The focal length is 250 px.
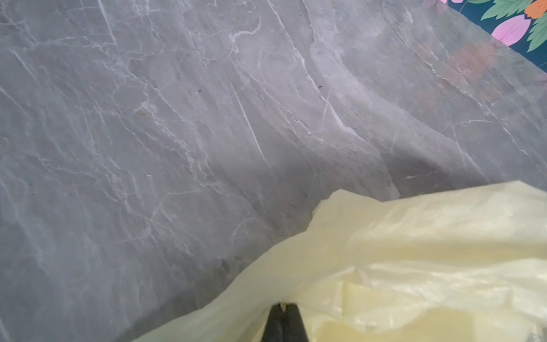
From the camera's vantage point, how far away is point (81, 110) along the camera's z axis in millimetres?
156

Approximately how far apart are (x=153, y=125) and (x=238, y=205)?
7.1cm

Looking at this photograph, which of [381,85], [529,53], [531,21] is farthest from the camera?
[529,53]

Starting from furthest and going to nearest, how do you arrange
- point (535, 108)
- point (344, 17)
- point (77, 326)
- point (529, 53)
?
point (529, 53) > point (535, 108) > point (344, 17) > point (77, 326)

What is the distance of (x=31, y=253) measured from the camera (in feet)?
0.410

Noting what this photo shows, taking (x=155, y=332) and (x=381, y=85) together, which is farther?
(x=381, y=85)

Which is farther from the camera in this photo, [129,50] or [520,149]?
[520,149]

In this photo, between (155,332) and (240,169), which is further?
(240,169)

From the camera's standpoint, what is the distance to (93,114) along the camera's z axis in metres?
0.157

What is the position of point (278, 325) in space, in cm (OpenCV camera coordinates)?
(0.2, 4.6, 7.9)

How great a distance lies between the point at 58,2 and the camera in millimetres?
178

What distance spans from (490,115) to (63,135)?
394mm

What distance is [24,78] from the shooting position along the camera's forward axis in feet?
0.504

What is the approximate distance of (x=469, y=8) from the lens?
368 mm

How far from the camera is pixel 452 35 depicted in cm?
31.7

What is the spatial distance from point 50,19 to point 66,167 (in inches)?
3.92

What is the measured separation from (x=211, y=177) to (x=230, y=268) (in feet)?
0.173

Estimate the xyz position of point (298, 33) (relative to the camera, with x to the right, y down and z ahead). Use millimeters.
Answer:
(23, -118, 233)

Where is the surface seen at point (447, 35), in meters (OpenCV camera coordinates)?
(0.226, -0.163, 0.315)

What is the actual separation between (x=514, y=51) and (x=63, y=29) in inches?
20.91

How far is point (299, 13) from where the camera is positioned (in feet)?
0.803

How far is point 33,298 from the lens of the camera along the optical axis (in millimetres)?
119
